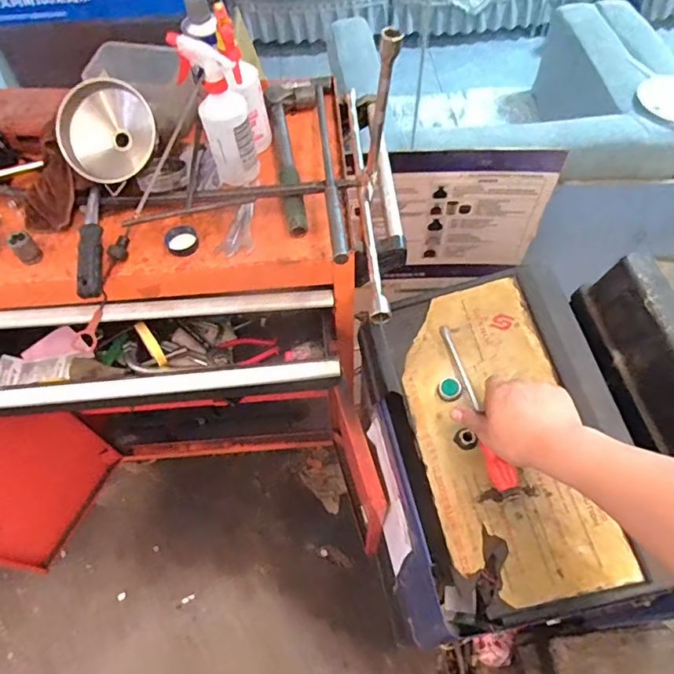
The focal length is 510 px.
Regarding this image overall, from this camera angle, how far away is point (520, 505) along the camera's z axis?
2.055ft

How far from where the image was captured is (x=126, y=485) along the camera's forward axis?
1475 millimetres

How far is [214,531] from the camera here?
1419mm

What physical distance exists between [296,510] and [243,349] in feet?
2.250

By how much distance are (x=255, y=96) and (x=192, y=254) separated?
0.857 feet

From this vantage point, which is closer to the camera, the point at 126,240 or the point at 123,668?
the point at 126,240

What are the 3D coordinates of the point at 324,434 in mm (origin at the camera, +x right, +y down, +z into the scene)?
(-37, 276, 1446)

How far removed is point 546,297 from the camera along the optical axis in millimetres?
717

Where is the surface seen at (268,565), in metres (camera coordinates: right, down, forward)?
(-0.188, 0.623, 1.399)

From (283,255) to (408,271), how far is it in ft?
2.447

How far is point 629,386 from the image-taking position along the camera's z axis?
0.705 meters

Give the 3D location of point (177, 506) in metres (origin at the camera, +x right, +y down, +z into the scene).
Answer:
(-0.449, 0.478, 1.445)

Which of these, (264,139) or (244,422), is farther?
(244,422)

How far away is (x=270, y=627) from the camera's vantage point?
1.311 m

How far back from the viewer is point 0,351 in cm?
90.4

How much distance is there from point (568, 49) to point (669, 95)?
41.1 centimetres

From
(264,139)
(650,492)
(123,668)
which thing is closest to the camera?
(650,492)

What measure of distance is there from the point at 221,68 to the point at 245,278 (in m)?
0.282

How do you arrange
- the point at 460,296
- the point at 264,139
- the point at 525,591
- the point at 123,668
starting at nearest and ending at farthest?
the point at 525,591 → the point at 460,296 → the point at 264,139 → the point at 123,668

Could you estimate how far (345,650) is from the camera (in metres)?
1.275

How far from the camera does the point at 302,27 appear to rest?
8.341 ft

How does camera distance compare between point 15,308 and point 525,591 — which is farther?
point 15,308

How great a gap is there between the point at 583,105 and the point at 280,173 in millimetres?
1136
